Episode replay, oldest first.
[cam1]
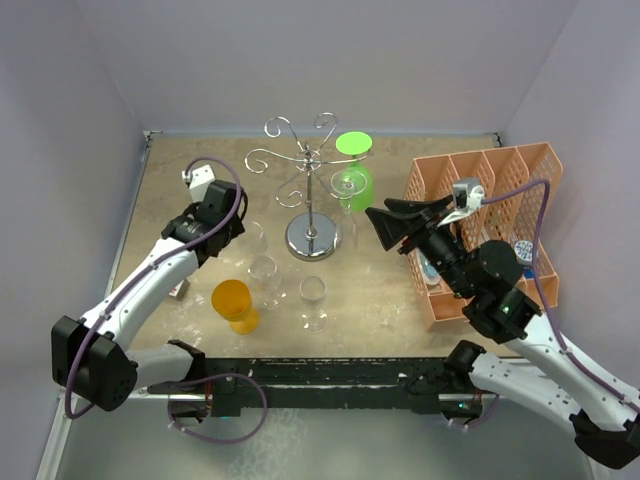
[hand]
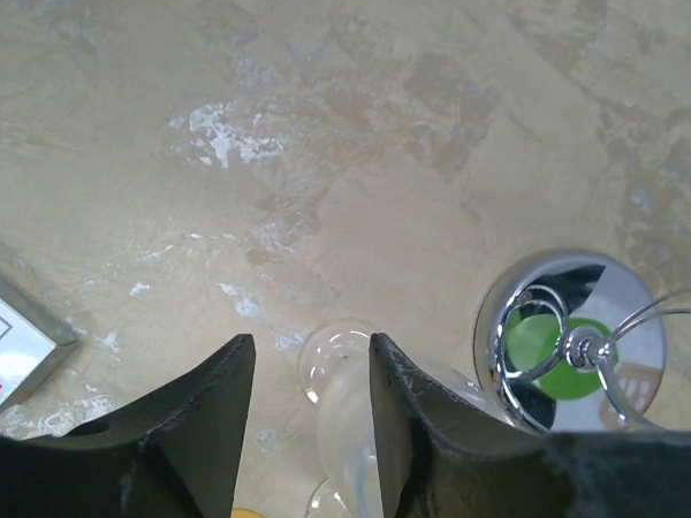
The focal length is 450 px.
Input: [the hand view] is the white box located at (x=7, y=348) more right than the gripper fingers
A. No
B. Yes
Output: A.
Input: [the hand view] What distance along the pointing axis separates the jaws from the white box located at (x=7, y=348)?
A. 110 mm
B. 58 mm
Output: B.
